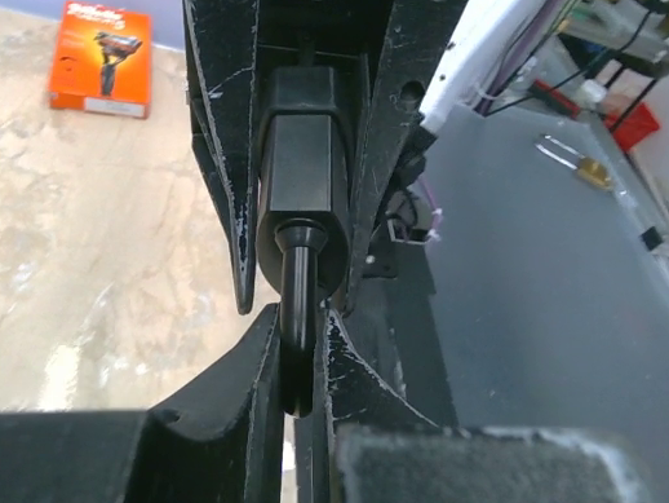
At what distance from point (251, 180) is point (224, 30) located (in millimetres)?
44

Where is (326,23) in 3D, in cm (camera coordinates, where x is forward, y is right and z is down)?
(15.9, -0.3, -7.3)

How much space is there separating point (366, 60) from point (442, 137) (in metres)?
0.59

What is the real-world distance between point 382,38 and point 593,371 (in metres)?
0.52

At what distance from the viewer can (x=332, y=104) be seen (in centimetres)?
14.2

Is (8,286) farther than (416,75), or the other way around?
(8,286)

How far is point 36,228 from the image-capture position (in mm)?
436

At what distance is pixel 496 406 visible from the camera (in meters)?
0.48

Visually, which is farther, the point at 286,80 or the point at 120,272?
the point at 120,272

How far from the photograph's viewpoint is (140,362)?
40.0 centimetres

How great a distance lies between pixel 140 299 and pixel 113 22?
0.38m

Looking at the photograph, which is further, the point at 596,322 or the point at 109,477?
the point at 596,322

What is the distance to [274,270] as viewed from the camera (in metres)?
0.14

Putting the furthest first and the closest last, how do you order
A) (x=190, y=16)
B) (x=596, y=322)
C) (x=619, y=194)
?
(x=619, y=194)
(x=596, y=322)
(x=190, y=16)

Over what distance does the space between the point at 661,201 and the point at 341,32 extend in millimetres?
2829

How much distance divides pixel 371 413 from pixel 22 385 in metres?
0.37

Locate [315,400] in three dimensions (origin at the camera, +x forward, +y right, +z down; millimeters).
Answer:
(82, -3, 24)

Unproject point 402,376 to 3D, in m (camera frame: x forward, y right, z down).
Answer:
(0.466, 0.062, 0.115)

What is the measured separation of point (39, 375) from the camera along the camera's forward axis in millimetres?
369

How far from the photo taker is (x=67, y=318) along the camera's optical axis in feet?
1.31

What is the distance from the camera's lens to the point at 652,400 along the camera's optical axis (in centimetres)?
55.5

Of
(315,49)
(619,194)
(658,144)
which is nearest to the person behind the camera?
(315,49)

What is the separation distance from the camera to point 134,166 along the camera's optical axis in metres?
0.52
